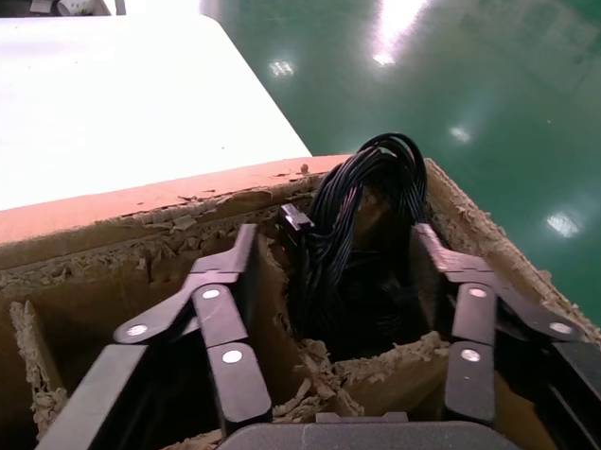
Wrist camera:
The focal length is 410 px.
the point at (94, 262) depth estimate - 16 cm.
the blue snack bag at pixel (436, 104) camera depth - No blue snack bag in this image.
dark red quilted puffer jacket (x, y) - Not in this picture.
